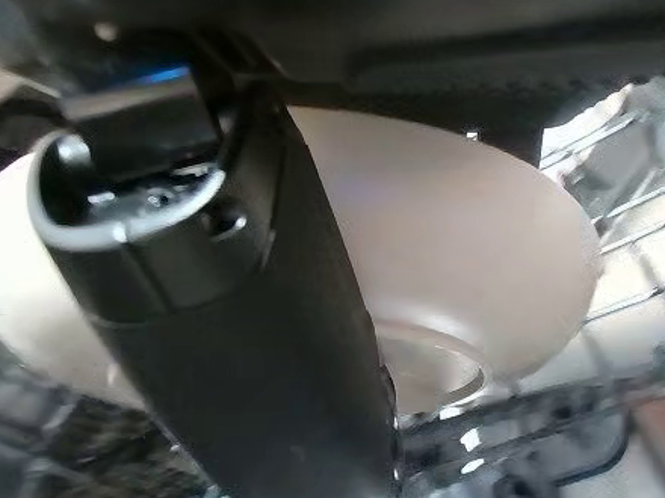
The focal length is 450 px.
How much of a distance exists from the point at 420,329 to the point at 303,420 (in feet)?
0.128

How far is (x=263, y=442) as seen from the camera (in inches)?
2.61

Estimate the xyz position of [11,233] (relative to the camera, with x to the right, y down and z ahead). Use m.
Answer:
(-0.064, -0.002, 0.102)

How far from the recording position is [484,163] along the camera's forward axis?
0.091 meters

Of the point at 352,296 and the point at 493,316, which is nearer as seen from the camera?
the point at 352,296

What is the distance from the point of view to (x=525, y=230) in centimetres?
9.4

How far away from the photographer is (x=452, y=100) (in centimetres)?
7.2

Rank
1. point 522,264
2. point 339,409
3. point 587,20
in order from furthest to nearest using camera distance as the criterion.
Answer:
point 522,264 > point 339,409 > point 587,20

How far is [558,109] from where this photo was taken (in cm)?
6.7

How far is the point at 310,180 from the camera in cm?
6.4

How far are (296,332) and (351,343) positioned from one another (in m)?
0.012

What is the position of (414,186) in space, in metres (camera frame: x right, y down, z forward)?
(0.016, -0.012, 0.090)

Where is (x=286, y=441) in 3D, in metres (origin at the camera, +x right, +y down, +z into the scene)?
(-0.007, 0.029, 0.067)

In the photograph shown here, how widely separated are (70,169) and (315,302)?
31 millimetres

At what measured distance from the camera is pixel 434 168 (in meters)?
0.090

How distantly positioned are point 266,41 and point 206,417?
0.154 ft

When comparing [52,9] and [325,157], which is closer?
[52,9]

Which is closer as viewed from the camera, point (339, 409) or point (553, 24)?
point (553, 24)

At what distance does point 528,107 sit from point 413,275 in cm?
3.8

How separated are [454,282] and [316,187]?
0.043 metres

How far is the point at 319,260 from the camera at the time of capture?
0.206 feet

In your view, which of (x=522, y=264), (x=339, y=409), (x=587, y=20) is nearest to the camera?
(x=587, y=20)

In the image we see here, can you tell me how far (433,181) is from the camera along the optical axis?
9.0 centimetres
